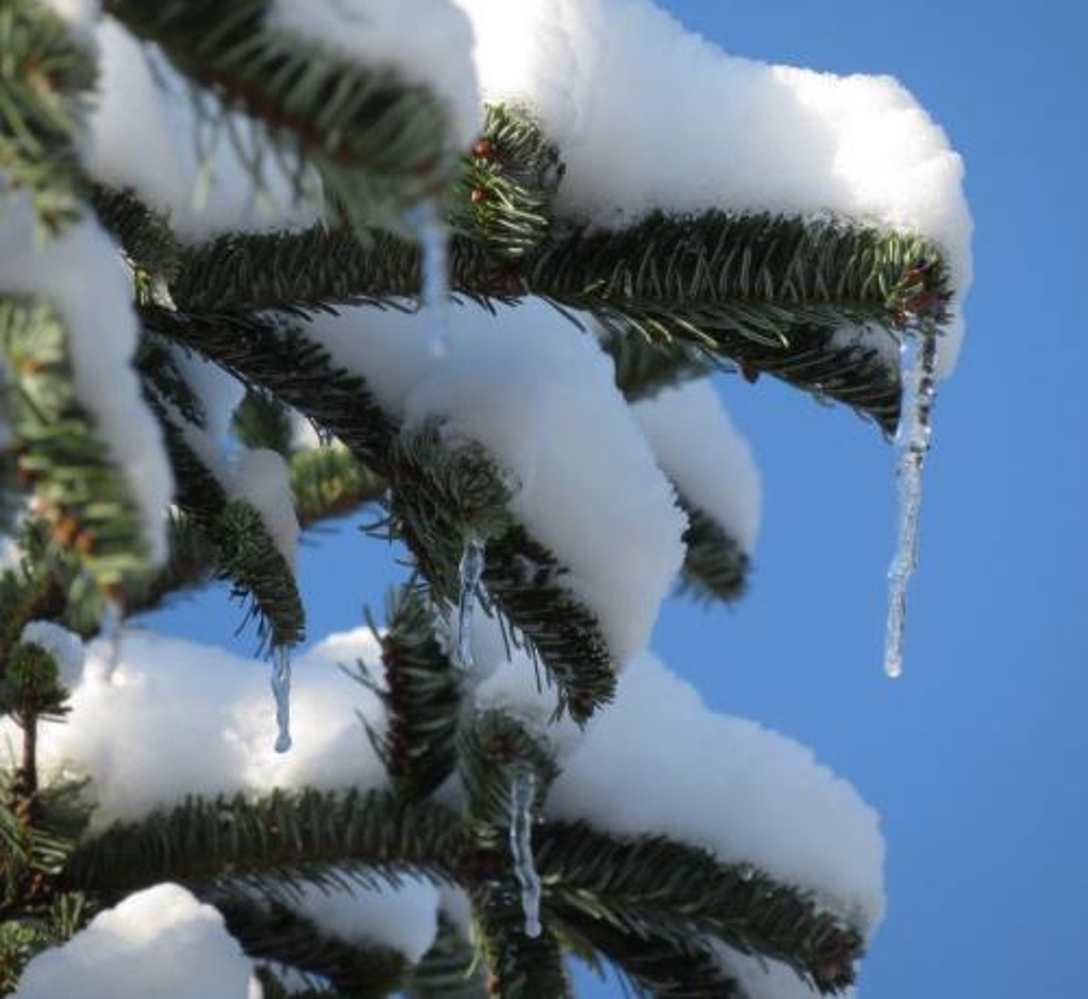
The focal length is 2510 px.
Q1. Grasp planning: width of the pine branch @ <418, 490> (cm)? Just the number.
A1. 4

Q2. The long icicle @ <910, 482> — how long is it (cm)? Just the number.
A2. 13

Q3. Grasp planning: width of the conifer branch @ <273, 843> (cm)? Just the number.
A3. 4

